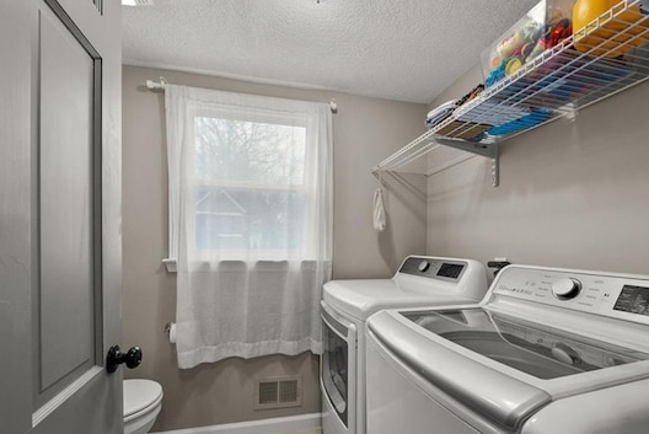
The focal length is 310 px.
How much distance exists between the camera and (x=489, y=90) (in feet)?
3.90

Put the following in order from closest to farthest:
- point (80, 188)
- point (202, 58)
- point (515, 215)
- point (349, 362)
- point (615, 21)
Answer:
point (80, 188), point (615, 21), point (349, 362), point (515, 215), point (202, 58)

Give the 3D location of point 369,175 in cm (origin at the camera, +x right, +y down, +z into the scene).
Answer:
(33, -30, 228)

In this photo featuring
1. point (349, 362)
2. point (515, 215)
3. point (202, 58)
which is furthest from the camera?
point (202, 58)

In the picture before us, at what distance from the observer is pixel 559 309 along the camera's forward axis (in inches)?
39.5

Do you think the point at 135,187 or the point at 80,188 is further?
the point at 135,187

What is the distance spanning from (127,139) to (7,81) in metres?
1.67

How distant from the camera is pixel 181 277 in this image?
1.83 m

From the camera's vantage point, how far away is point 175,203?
1.87 meters

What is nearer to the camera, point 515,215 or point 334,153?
point 515,215

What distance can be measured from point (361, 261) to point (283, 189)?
76 cm

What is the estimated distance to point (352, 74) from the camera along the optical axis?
2.02m

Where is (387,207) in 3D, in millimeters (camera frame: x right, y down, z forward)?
(472, -67, 2289)

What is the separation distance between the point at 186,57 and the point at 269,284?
1.47 m

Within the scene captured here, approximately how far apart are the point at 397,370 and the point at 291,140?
1.59 m

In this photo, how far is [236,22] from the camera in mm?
1569

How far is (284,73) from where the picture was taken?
6.62 feet

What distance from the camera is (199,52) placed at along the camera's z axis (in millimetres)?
1815

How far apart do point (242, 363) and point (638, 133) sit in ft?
7.36

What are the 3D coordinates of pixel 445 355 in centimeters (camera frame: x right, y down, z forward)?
(29, 33, 71)

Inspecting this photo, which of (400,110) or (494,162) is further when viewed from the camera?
(400,110)

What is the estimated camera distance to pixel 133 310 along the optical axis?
1869mm

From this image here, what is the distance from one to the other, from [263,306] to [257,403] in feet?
2.12
